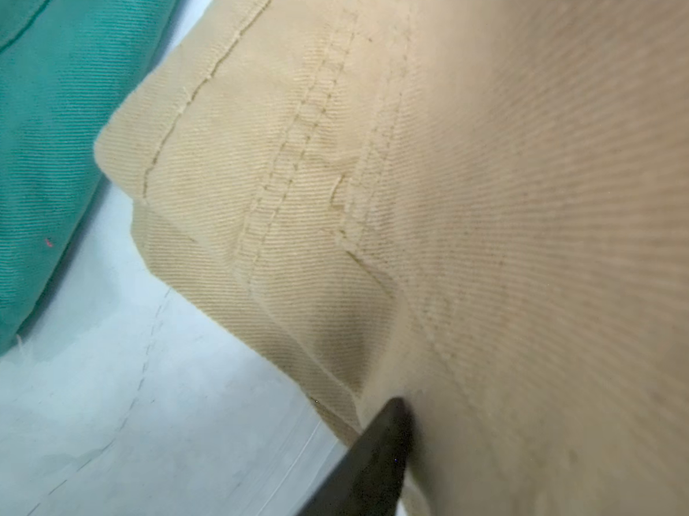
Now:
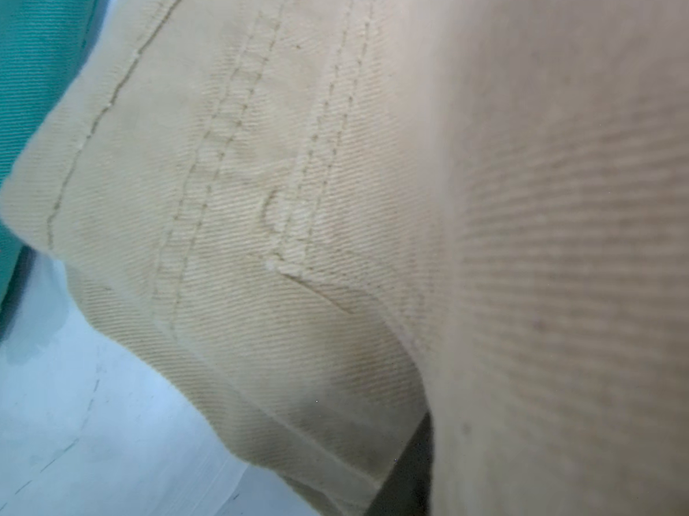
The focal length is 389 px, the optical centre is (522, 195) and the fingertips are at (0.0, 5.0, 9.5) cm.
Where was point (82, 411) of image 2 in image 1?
[123, 411]
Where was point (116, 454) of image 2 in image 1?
[164, 451]
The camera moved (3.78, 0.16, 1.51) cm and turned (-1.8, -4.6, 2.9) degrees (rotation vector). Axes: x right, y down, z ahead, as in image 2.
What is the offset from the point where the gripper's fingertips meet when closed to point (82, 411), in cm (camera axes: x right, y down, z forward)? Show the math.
Match in image 1: (123, 411)
Lens distortion: small
Corrected for the turn = (123, 411) rotated by (1.8, 4.6, -2.9) degrees = (198, 398)
Shift in x = 198 - 82 = 116 px
Pixels from centre = 198 - 522 = -324 px
Depth = (focal length × move right - pixels from centre × move ahead) / shift = (389 × 3.78 - (-324) × 1.51) / 116 = (1470.42 - (-489.24)) / 116 = 1959.66 / 116 = 16.9 cm
Right of the camera ≈ -19.2 cm
Down from the camera ≈ 8.9 cm
Offset = (right, down, depth) - fingertips = (-19.2, 8.9, 16.9) - (0.0, 5.0, 9.5) = (-19.2, 3.9, 7.4) cm
Between the fingers? no
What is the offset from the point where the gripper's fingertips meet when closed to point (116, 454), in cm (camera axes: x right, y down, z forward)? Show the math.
Match in image 1: (164, 451)
Lens distortion: small
Corrected for the turn = (164, 451) rotated by (1.8, 4.6, -2.9) degrees = (236, 434)
Shift in x = 236 - 116 = 120 px
Pixels from centre = 236 - 522 = -286 px
Depth = (focal length × move right - pixels from centre × move ahead) / shift = (389 × 3.78 - (-286) × 1.51) / 120 = (1470.42 - (-431.86)) / 120 = 1902.28 / 120 = 15.9 cm
Right of the camera ≈ -16.6 cm
Down from the camera ≈ 10.0 cm
Offset = (right, down, depth) - fingertips = (-16.6, 10.0, 15.9) - (0.0, 5.0, 9.5) = (-16.6, 5.0, 6.4) cm
Between the fingers? no
